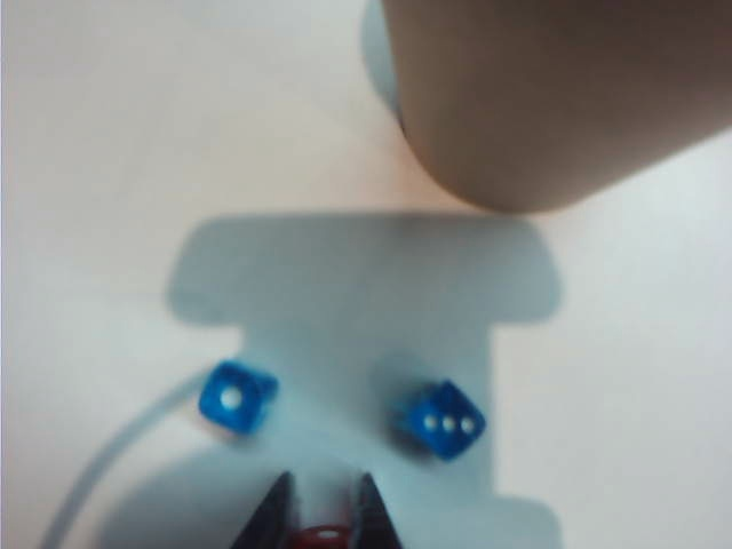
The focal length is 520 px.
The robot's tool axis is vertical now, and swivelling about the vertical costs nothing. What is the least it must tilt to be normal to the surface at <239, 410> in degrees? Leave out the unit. 14
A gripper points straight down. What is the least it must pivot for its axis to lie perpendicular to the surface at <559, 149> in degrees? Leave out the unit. 84
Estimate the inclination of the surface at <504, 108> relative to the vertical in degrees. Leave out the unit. 7
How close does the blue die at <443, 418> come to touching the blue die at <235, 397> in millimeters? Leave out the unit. 26
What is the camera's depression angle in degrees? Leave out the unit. 81
